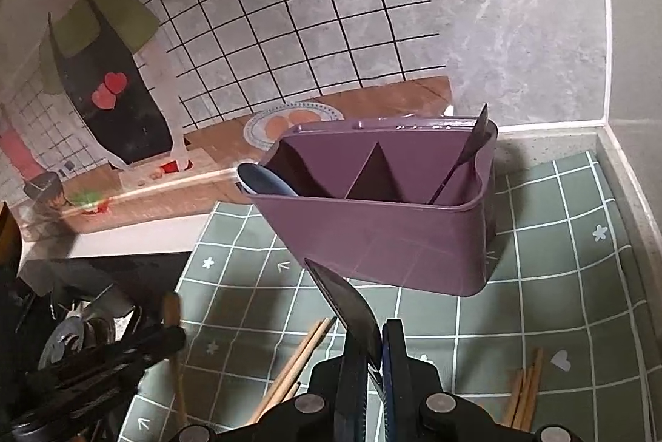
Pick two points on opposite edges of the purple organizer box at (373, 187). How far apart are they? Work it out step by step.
Physical size ≈ 13.4 cm
Edges: (366, 280), (379, 118)
Size in the image = √((379 − 366)² + (280 − 118)²) = 163 px
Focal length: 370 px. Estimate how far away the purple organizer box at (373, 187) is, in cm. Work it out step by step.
Depth = focal length × physical size ÷ size in the image = 370 × 13.4 ÷ 163 = 30.4 cm
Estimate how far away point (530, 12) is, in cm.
24.4
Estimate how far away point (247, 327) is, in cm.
32.7
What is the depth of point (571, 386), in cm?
21.2
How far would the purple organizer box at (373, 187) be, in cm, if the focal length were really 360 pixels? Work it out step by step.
Depth = focal length × physical size ÷ size in the image = 360 × 13.4 ÷ 163 = 29.6 cm
